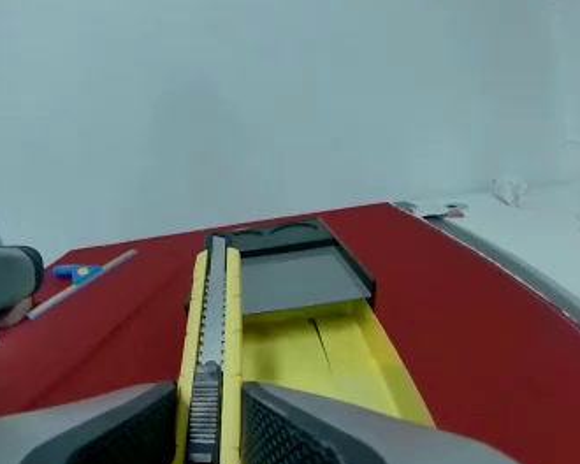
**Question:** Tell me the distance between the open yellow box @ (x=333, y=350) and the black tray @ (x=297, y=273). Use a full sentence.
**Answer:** Measured point to point, the open yellow box @ (x=333, y=350) and the black tray @ (x=297, y=273) are 0.111 metres apart.

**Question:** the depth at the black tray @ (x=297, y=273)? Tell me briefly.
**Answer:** The black tray @ (x=297, y=273) sits 0.355 metres from the camera.

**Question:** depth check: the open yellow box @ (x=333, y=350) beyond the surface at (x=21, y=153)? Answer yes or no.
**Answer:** no

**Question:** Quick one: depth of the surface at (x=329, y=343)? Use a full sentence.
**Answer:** The picture puts the surface at (x=329, y=343) at a depth of 0.297 metres.

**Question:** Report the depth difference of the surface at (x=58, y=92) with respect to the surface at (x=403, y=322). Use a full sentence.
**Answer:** The distance from the camera to the surface at (x=58, y=92) exceeds that to the surface at (x=403, y=322) by 0.301 metres.

